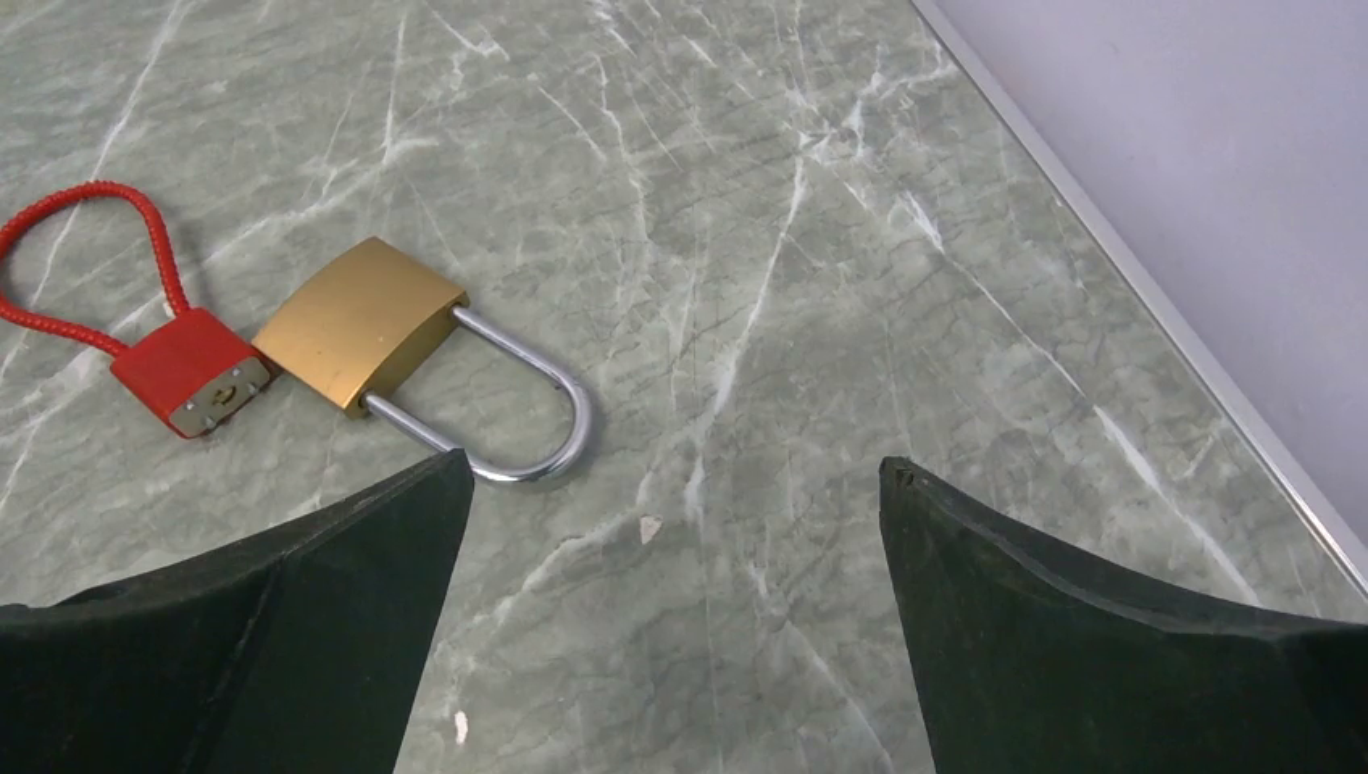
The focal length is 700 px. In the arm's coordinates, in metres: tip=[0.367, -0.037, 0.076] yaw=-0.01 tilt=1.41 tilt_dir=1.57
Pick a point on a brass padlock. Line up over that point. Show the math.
Brass padlock: at (354, 331)
Going straight down, the gripper lands at: (681, 565)
Gap right in the image ≈ -0.109 m
Gap up in the image ≈ 0.071 m
Image right, in the arm's axes = (cos(yaw), sin(yaw)) = (cos(-0.01), sin(-0.01)) = (1.000, -0.010)
Image up, in the arm's axes = (-sin(yaw), cos(yaw)) = (0.010, 1.000)
Move = gap right × image right + gap up × image up = -0.109 × (1.000, -0.010) + 0.071 × (0.010, 1.000) = (-0.108, 0.072) m
Target = tip + move = (0.367, -0.037) + (-0.108, 0.072) = (0.259, 0.035) m
Distance to move = √((-0.108)² + 0.072²) = 0.130 m
Lined up before moving (within 0.02 m)? 0.130 ≥ 0.02, so no
